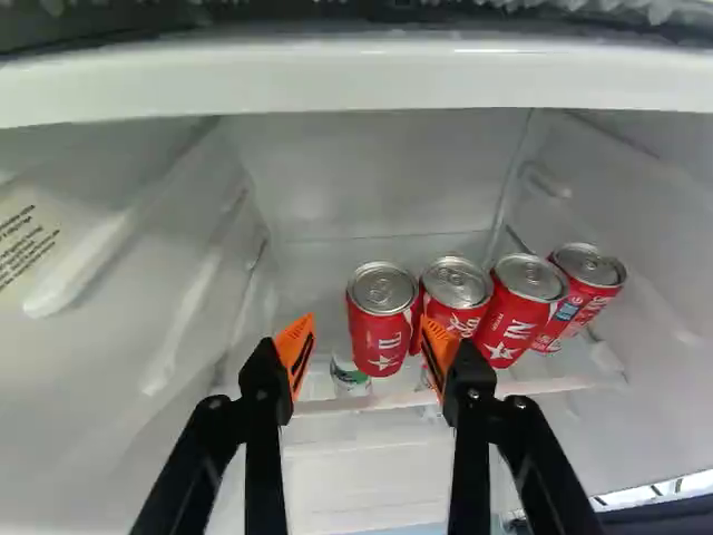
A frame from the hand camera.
Distance from camera: which is greater, the spot at pixel (552,207) or the spot at pixel (147,303)? The spot at pixel (552,207).
Distance from camera: which is greater, the spot at pixel (123,224) or the spot at pixel (574,50)? The spot at pixel (123,224).
Distance from camera: which is greater, the spot at pixel (109,361) or the spot at pixel (601,149)? The spot at pixel (601,149).
